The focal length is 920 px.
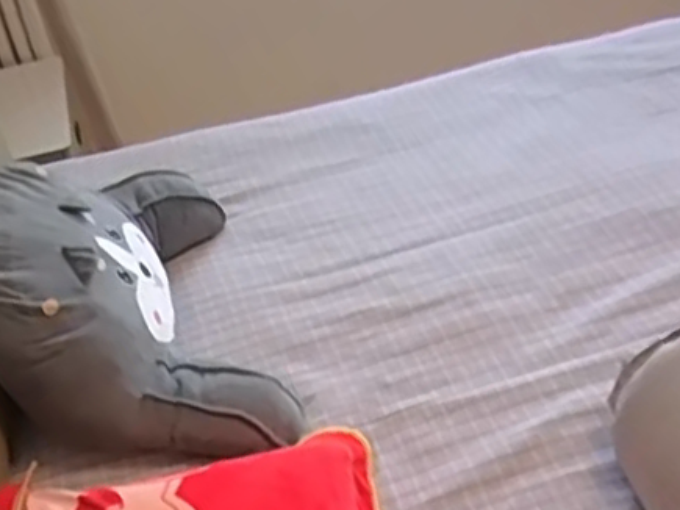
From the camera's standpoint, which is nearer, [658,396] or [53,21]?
[658,396]

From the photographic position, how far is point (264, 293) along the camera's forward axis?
4.795 feet

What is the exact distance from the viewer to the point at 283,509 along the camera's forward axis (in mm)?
1022

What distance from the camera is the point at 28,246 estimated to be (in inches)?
46.69

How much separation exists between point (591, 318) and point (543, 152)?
0.463 meters

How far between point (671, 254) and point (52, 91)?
166.5cm

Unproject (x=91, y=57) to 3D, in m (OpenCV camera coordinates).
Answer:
(-0.671, -0.534, 2.482)

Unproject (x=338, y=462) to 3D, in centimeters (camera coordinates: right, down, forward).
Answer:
(-0.2, 25.3, 112.1)

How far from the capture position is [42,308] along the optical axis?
113.0 cm

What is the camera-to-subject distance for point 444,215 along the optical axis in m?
1.591

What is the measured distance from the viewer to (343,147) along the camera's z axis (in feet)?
5.957

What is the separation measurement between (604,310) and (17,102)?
1.720m

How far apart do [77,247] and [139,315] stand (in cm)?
12.3

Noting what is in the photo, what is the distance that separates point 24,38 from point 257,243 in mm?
1139

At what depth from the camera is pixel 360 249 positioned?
1541mm

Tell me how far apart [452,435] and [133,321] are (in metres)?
0.455

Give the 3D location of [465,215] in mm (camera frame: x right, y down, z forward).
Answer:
(215, -69, 1582)

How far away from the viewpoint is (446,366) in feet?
4.272

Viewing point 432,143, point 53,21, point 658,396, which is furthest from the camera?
point 53,21

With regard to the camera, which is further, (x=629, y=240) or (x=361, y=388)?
(x=629, y=240)

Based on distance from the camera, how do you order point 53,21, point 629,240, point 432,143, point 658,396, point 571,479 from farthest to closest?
point 53,21, point 432,143, point 629,240, point 571,479, point 658,396

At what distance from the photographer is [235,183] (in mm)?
1741
